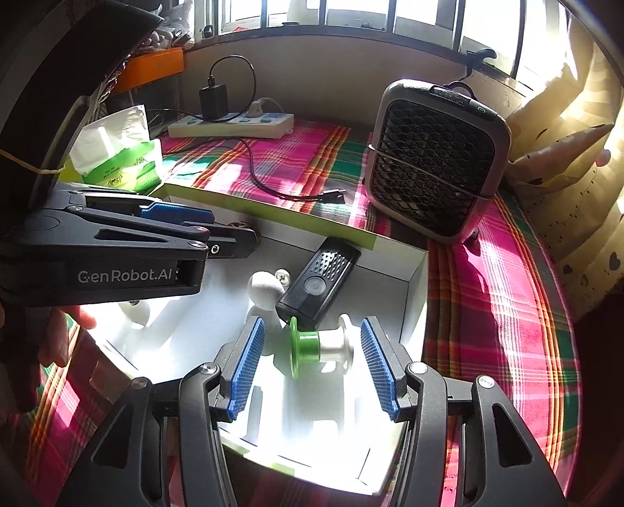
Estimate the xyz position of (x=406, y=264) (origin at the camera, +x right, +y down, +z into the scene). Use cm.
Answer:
(6.8, 0.2, 16.0)

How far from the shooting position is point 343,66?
0.361 m

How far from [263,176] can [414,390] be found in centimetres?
25.7

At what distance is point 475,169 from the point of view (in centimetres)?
13.6

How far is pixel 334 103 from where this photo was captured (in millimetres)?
425

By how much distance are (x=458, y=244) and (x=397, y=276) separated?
0.309 ft

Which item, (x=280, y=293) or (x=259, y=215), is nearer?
(x=280, y=293)

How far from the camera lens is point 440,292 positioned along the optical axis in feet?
0.555

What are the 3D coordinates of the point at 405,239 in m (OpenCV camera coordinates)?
(0.085, -0.020, 0.201)

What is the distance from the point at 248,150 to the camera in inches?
12.38

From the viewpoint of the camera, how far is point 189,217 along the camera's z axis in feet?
0.498

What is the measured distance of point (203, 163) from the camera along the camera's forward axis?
0.290 metres

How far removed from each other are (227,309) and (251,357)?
0.227 feet

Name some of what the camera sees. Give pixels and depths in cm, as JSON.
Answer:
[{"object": "white ball", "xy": [265, 285], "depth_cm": 13.9}]

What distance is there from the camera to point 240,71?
409 mm

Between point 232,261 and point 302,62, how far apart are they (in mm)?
463

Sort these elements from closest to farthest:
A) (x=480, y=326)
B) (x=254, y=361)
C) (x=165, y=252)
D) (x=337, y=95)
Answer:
(x=165, y=252)
(x=254, y=361)
(x=480, y=326)
(x=337, y=95)

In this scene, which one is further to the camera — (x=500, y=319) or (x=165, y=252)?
(x=500, y=319)
